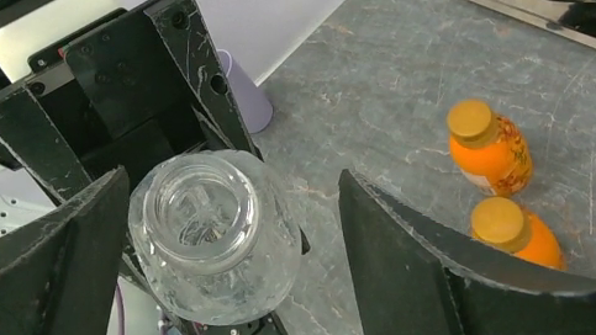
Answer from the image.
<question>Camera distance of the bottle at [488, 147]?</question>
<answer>about 0.436m</answer>
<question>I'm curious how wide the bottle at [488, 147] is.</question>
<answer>about 0.063m</answer>
